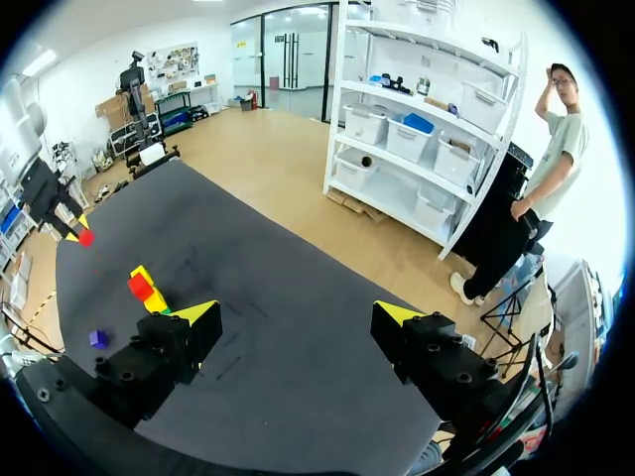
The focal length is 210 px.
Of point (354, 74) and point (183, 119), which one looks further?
point (183, 119)

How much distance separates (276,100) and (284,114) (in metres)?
0.406

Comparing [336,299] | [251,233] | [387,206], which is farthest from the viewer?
[387,206]

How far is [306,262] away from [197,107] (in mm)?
4033

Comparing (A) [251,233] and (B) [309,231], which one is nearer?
(A) [251,233]

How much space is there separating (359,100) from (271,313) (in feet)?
6.080

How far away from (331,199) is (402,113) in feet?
3.057

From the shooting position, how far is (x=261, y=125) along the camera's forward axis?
2891 millimetres

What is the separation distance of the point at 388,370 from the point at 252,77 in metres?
4.472

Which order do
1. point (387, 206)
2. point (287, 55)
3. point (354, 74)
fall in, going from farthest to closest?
1. point (287, 55)
2. point (354, 74)
3. point (387, 206)

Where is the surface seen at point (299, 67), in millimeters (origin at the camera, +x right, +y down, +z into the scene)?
(-79, -2665, 2670)

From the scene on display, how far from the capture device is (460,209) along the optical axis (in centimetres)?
129.1

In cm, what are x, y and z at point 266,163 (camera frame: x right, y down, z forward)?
(-39.4, -71.1, 210.1)

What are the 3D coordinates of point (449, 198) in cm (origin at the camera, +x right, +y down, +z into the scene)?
(104.8, -23.0, 123.3)

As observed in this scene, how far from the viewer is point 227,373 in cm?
26.8

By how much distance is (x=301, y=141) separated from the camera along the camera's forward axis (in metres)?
2.506

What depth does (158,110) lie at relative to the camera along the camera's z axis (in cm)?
231.4

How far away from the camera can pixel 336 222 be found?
5.067ft

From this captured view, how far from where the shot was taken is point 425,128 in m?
1.065

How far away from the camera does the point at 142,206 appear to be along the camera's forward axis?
53.5cm

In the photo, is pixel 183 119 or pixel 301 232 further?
pixel 183 119

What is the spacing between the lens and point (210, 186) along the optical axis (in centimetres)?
60.6

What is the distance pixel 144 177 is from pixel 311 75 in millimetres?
3139
